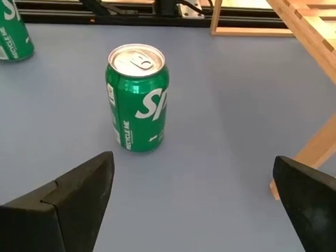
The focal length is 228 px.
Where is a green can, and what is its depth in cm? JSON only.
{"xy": [135, 97], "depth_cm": 21.9}
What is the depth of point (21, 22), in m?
0.36
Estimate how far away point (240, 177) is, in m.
0.29
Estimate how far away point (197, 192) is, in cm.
27.0
